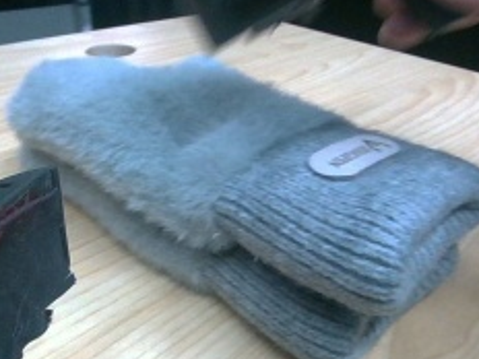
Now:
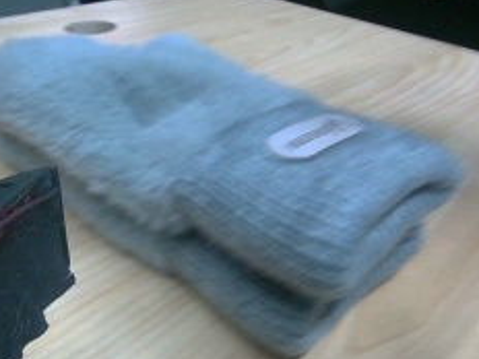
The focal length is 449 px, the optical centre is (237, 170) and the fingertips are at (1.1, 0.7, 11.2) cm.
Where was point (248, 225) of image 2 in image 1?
[294, 243]
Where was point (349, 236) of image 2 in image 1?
[398, 253]
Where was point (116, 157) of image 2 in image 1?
[156, 175]
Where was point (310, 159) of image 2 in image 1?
[353, 178]
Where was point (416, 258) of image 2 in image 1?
[451, 279]
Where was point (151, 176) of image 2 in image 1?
[193, 194]
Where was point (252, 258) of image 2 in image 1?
[298, 276]
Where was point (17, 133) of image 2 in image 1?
[54, 151]
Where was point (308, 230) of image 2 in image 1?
[356, 247]
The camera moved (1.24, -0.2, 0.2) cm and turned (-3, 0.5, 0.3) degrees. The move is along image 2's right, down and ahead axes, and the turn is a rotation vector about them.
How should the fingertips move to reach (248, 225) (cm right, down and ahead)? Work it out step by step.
Match in image 1: (294, 243)
Lens distortion: small
With the camera's turn undone = (294, 243) rotated by (3, -0.5, -0.3) degrees = (290, 219)
Disparity in x = 290 - 248 = 42 px
Pixels from centre = 290 - 237 = 53 px
Depth = (focal length * move right - pixels from centre * move ahead) / disparity = (449 * 1.24 - 53 * 0.2) / 42 = (556.76 - 10.6) / 42 = 546.16 / 42 = 13.0 cm
Right of the camera = (x - centre x) * depth / focal length = (248 - 237) * 13.0 / 449 = 0.3 cm
Down from the camera = (y - centre y) * depth / focal length = (225 - 170) * 13.0 / 449 = 1.6 cm
From the fingertips = (right, down, depth) - fingertips = (0.3, 1.6, 13.0) - (1.1, 0.7, 11.2) = (-0.8, 0.9, 1.8) cm
Between the fingers? maybe
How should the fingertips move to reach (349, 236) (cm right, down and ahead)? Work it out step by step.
Match in image 1: (398, 253)
Lens distortion: small
With the camera's turn undone = (398, 253) rotated by (3, -0.5, -0.3) degrees = (393, 228)
Disparity in x = 393 - 349 = 44 px
Pixels from centre = 393 - 237 = 156 px
Depth = (focal length * move right - pixels from centre * move ahead) / disparity = (449 * 1.24 - 156 * 0.2) / 44 = (556.76 - 31.2) / 44 = 525.56 / 44 = 11.9 cm
Right of the camera = (x - centre x) * depth / focal length = (349 - 237) * 11.9 / 449 = 3.0 cm
Down from the camera = (y - centre y) * depth / focal length = (236 - 170) * 11.9 / 449 = 1.7 cm
From the fingertips = (right, down, depth) - fingertips = (3.0, 1.7, 11.9) - (1.1, 0.7, 11.2) = (1.9, 1.0, 0.7) cm
Between the fingers? maybe
